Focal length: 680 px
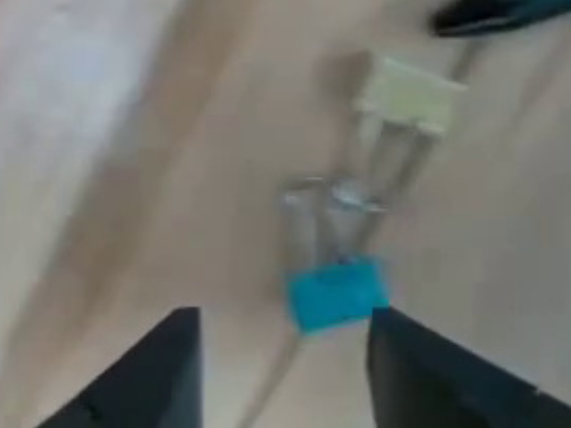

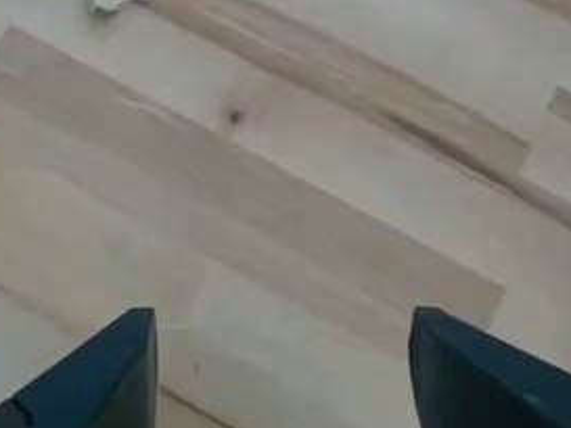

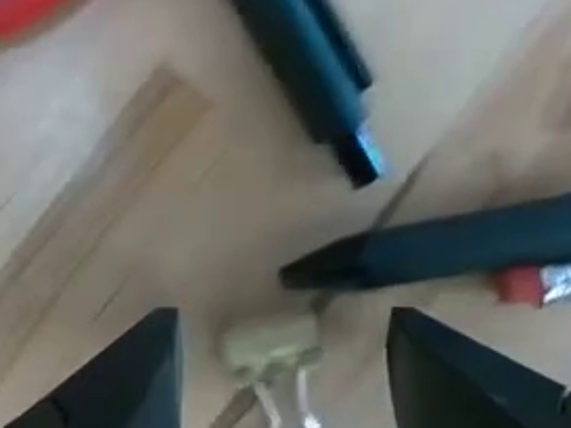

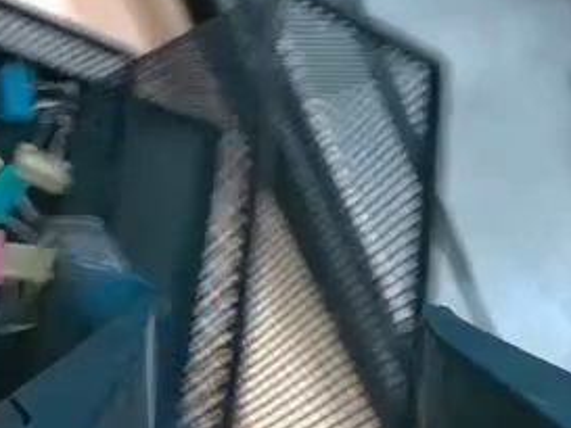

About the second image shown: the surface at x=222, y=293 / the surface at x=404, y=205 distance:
7.6cm
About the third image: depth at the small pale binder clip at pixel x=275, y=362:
11.3cm
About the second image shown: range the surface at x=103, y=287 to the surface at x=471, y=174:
14.4cm
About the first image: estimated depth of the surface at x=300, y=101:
11.3cm
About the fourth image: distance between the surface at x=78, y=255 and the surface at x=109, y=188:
2.1cm
